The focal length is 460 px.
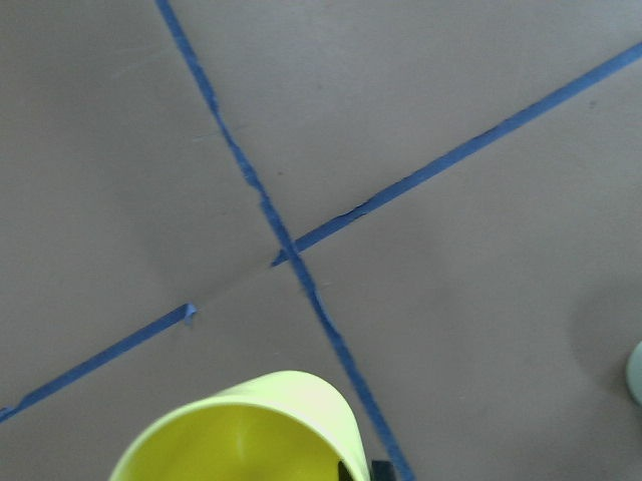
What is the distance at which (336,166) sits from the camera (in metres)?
0.36

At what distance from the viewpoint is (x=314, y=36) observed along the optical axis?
1.203 ft

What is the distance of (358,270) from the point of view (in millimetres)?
350

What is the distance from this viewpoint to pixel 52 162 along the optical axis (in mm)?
392

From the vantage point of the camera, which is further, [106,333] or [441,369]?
[106,333]

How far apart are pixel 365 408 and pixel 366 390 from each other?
1.3cm

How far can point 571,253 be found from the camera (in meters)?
0.33

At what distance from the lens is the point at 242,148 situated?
369mm

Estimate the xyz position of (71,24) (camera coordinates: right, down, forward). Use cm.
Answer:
(-21.6, -18.5, 39.8)

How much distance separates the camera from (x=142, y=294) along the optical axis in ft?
1.23

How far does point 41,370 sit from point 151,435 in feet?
0.92

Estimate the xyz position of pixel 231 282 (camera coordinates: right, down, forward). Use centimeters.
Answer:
(-7.1, 3.4, 36.3)

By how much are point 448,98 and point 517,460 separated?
0.873 feet

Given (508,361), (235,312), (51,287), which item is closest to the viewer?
(508,361)

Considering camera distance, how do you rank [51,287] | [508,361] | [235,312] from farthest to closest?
[51,287] → [235,312] → [508,361]

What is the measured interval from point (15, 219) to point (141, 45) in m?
0.18

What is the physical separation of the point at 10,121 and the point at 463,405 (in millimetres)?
438

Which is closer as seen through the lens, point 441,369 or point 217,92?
point 441,369

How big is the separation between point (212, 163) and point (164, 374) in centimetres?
17.2

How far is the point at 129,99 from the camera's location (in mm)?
386

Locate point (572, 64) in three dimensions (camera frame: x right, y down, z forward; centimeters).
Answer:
(18.2, -12.7, 33.8)

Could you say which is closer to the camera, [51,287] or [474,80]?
[474,80]

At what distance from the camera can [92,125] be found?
38.9 cm
